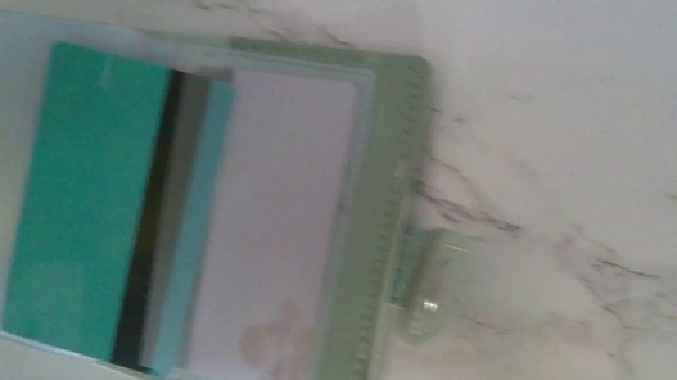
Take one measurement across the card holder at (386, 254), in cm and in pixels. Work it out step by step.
Physical size: about 9.9 cm
Opposite edges: (154, 378), (193, 36)
Size in pixels = sqrt((193 - 154)^2 + (378 - 36)^2) = 344 px
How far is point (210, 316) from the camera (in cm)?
13.8
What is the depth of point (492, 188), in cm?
12.5
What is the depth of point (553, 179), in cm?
12.1
